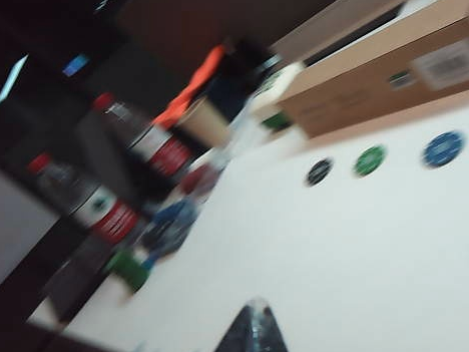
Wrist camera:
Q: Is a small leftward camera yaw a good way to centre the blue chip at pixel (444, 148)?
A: no
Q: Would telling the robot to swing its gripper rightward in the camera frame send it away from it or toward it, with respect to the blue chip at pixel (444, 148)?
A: toward it
